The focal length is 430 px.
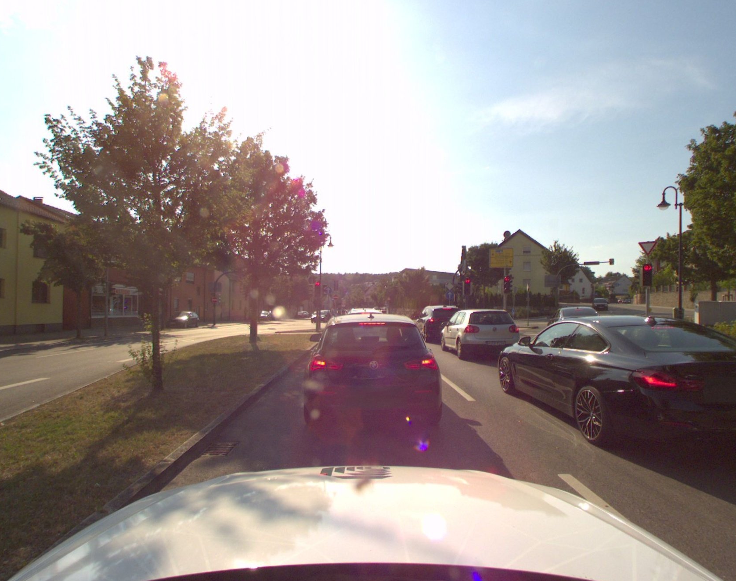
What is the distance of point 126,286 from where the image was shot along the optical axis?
30.4m

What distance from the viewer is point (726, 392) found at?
3978 millimetres

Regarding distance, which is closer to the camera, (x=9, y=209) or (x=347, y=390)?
(x=347, y=390)

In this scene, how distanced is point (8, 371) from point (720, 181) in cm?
2243

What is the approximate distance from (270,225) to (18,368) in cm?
1004

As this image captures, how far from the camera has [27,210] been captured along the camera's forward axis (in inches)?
953

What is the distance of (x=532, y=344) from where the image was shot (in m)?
6.72

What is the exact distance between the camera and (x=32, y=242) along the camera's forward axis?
20420 millimetres

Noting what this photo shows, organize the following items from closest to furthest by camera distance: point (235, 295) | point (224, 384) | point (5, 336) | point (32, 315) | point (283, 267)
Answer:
1. point (224, 384)
2. point (283, 267)
3. point (5, 336)
4. point (32, 315)
5. point (235, 295)

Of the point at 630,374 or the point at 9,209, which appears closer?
the point at 630,374

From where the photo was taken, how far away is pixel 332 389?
16.0ft

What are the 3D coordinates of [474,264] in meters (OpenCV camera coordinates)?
(13.12, -3.14, 53.87)

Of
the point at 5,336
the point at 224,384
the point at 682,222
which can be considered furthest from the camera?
the point at 5,336

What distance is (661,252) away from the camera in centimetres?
2588

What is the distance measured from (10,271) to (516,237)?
2555 inches

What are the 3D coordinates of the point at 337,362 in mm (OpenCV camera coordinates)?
(-368, 855, 5048)

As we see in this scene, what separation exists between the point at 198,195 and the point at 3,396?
17.8 feet

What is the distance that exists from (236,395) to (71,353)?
477 inches

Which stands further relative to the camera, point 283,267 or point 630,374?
point 283,267

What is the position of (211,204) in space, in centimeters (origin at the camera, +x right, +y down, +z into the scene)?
(-247, -133, 661)

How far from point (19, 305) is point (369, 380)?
89.9ft

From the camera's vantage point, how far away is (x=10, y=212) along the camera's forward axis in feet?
75.7

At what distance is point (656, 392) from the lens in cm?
400
